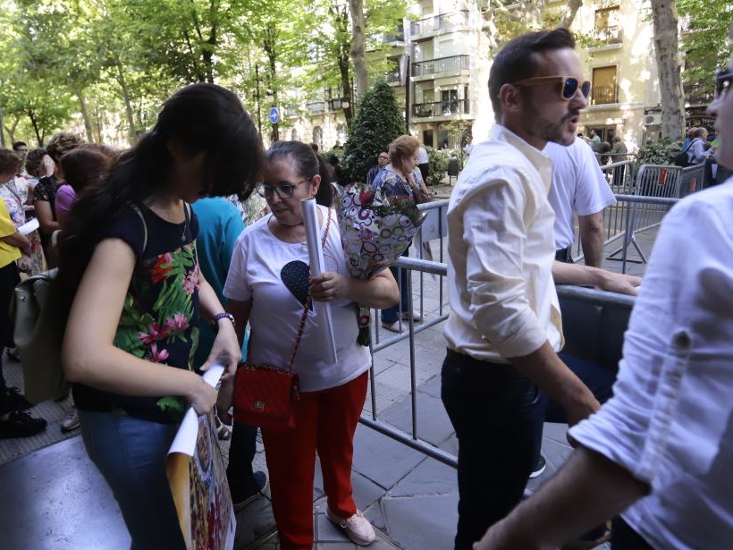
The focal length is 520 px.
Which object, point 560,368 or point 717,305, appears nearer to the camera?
point 717,305

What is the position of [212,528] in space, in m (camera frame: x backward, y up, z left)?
(-1.57, -0.75, 0.46)

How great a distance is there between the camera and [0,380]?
340cm

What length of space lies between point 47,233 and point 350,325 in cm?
348

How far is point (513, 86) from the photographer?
1.70 metres

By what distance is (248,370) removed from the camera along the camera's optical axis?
2140 mm

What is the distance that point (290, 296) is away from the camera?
2153 mm

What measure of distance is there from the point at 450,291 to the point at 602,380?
79 cm

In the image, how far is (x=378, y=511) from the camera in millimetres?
2850

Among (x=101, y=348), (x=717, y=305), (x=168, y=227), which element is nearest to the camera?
(x=717, y=305)

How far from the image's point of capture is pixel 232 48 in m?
19.1

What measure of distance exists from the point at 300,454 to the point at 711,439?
1722 millimetres

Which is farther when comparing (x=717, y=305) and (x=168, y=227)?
(x=168, y=227)

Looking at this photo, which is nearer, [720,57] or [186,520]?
[186,520]

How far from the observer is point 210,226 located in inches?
105

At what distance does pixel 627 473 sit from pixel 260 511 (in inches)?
94.7

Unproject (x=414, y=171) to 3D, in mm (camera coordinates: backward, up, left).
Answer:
(-6600, 1316, -583)

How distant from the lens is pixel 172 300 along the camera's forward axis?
1.53m

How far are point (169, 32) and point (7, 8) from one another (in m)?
8.21

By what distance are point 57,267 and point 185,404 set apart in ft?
1.79

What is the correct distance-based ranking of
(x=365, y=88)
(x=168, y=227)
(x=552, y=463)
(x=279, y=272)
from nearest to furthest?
(x=168, y=227), (x=279, y=272), (x=552, y=463), (x=365, y=88)

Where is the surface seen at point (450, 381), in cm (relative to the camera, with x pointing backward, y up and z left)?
(-179, -35, -27)

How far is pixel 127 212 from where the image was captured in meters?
1.37
